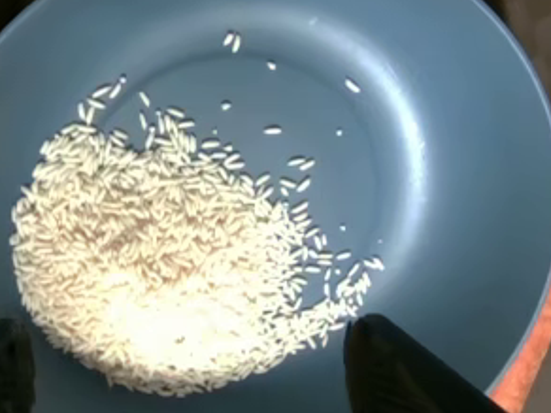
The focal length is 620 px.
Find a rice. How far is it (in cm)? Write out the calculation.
Position in the image: (170, 225)
Opposite edges: (116, 383), (239, 156)
Apparent size = √((239 - 116)² + (383 - 156)²) = 258 px
Physical size ≈ 10.1 cm
Distance from the camera = focal length · physical size / apparent size = 620 · 10.1 / 258 = 24.3 cm
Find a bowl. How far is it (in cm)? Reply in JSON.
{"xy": [434, 131], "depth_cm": 21.8}
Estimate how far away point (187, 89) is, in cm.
21.5
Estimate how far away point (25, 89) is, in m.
0.188
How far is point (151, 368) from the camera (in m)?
0.238
